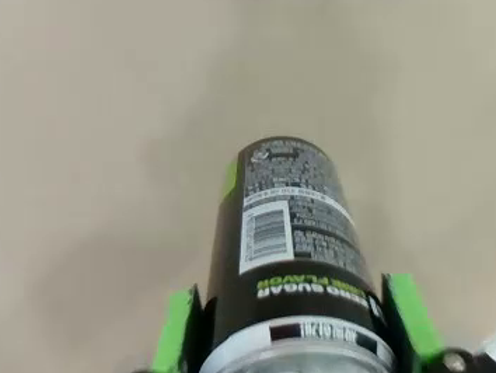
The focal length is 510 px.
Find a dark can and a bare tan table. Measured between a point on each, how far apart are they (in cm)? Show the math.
Dark can: pixel (286, 223), depth ~ 14.8 cm
Bare tan table: pixel (32, 83), depth ~ 29.3 cm
Offset in the image plane ~ 17.3 cm
Depth offset = 29.3 - 14.8 = 14.5 cm
Distance = sqrt(offset in the image plane**2 + depth offset**2) = sqrt(17.3**2 + 14.5**2) = 22.6 cm
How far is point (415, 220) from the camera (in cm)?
33.9
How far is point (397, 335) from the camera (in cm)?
12.1
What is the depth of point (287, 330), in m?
0.111
